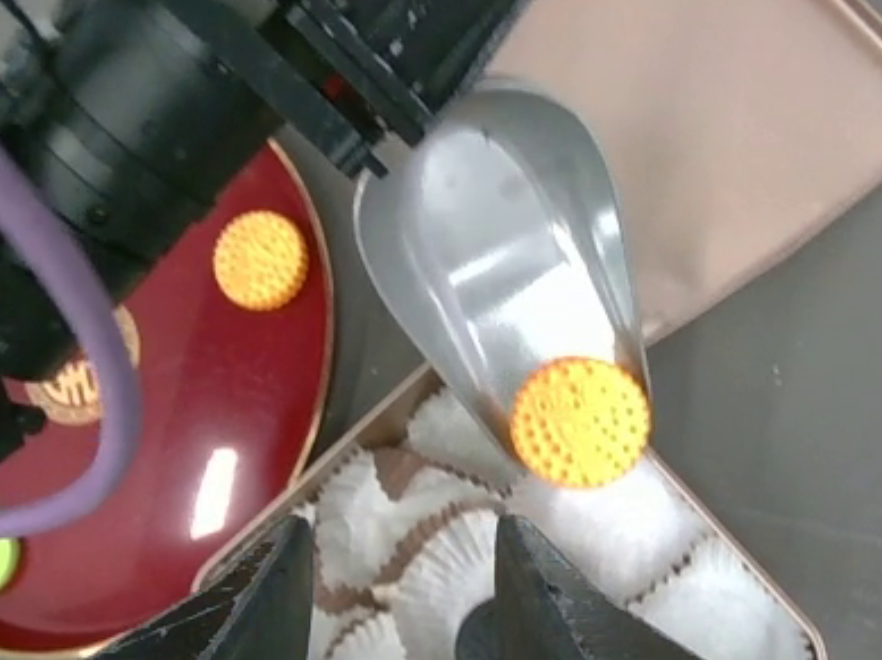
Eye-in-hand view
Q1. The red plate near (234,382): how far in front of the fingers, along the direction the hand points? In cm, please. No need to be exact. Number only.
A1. 21

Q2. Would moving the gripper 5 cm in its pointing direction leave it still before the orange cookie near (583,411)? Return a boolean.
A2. true

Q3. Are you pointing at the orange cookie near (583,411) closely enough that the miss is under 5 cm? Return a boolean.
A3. false

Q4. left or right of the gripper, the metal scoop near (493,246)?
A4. right

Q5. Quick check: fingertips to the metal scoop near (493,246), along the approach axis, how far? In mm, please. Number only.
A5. 147

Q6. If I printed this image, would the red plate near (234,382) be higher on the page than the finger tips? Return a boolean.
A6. true

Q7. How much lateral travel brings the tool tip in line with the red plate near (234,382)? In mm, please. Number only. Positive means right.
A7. -87

